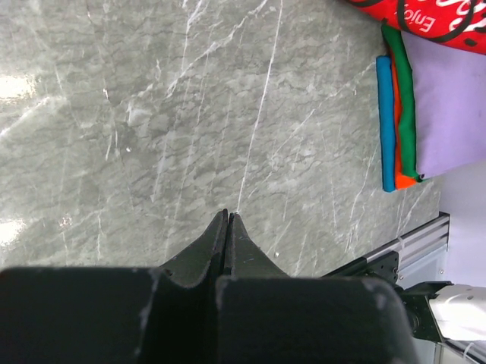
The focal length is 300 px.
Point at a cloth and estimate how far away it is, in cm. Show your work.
Location: (383, 62)
Opposite edges: (383, 56), (390, 191)
Span in the image = √((390 − 383)² + (191 − 56)²) = 135 px
Physical span ≈ 21.7 cm
Distance from the camera = focal length × physical span / span in the image = 300 × 21.7 / 135 = 48.2 cm
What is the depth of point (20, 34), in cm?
23.8
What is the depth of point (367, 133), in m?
0.47
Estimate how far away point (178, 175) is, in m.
0.33
